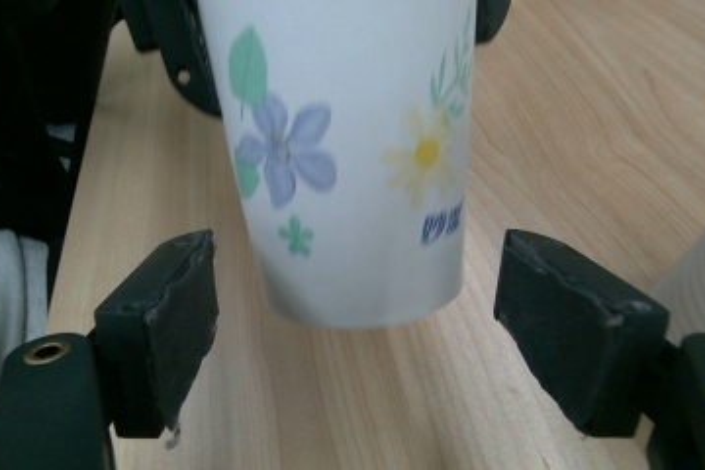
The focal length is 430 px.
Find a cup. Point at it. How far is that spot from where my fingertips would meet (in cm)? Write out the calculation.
Where the fingertips would meet: at (355, 259), depth ≈ 11.2 cm
Cup: at (341, 73), depth ≈ 7.4 cm
Forward = object depth - fingertip depth = 7.4 - 11.2 = -3.8 cm
Right of the fingertips ≈ -0.5 cm
Down from the fingertips ≈ -3.5 cm
Total distance = sqrt(forward^2 + right^2 + down^2) = sqrt((-3.8)^2 + (-0.5)^2 + (-3.5)^2) = 5.2 cm
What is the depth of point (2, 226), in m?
0.329
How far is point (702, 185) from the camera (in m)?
0.190
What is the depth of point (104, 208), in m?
0.265
